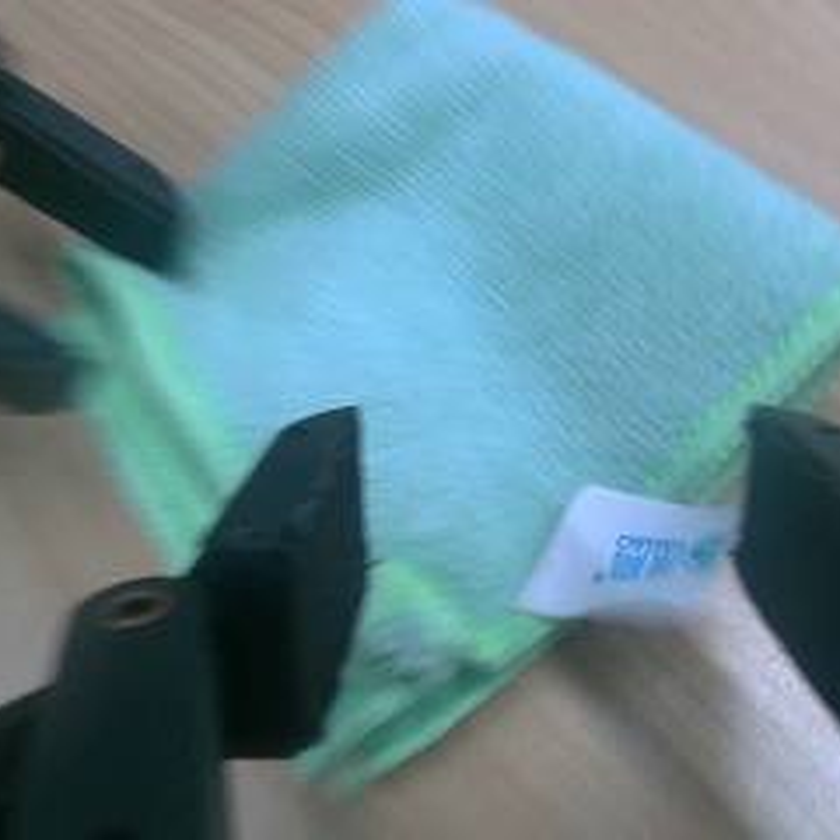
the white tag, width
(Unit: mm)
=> I'd say 26 mm.
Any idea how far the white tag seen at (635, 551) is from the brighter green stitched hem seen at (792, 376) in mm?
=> approx 37 mm
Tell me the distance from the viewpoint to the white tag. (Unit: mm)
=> Depth: 111 mm.
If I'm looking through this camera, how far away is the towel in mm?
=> Somewhere near 159 mm.
